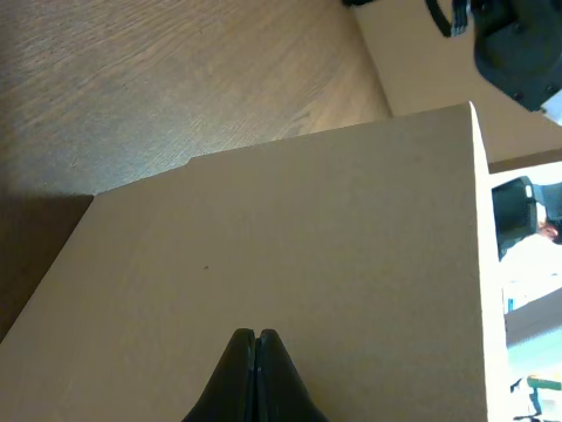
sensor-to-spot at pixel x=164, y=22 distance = 340 mm
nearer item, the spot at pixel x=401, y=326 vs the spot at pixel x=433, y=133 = the spot at pixel x=401, y=326
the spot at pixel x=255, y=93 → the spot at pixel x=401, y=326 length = 387 mm
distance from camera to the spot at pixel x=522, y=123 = 871 mm
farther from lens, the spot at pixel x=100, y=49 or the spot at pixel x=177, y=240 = the spot at pixel x=100, y=49
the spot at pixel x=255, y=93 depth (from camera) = 443 mm
